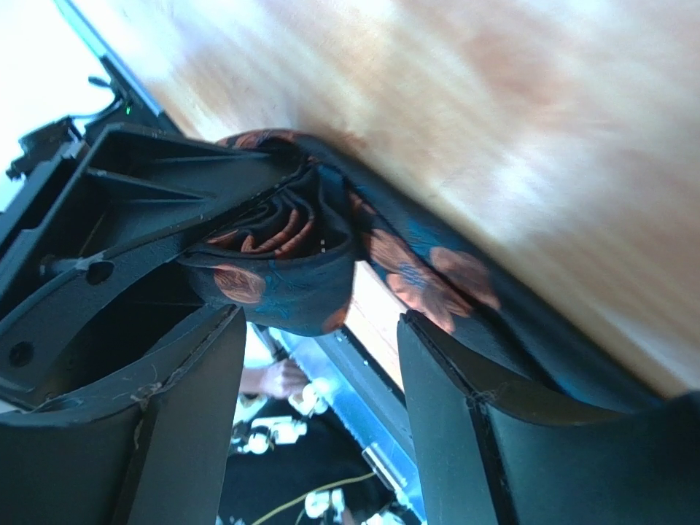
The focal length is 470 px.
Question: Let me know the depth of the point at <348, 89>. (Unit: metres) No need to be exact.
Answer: The point at <348, 89> sits about 0.13 metres away.

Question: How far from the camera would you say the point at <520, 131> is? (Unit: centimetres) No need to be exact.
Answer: About 9 centimetres from the camera.

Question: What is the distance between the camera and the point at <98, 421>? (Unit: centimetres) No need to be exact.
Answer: Estimated at 5 centimetres.

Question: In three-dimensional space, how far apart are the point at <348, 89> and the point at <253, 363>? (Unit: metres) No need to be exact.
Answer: 1.03 metres

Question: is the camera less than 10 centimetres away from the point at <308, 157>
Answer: No

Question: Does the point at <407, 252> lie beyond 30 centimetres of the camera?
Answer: No

